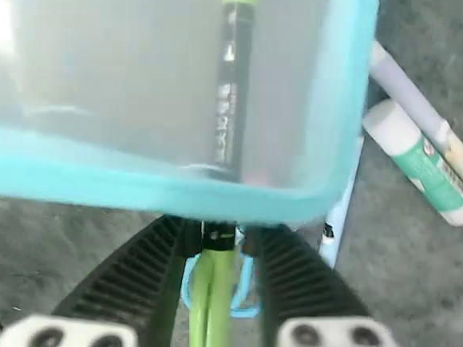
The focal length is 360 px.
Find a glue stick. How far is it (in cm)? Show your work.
Pixel: (420, 163)
Edges: (407, 177), (436, 152)
Apparent size = √((436 − 407)² + (177 − 152)²) = 38 px
Physical size ≈ 2.0 cm
Distance = focal length × physical size / apparent size = 360 × 2.0 / 38 = 18.9 cm
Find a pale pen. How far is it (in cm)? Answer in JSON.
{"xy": [403, 84], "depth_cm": 18.3}
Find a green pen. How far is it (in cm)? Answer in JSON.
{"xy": [211, 298], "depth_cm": 13.6}
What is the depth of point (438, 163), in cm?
19.2
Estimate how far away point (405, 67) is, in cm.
18.6
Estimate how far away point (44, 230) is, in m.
0.22
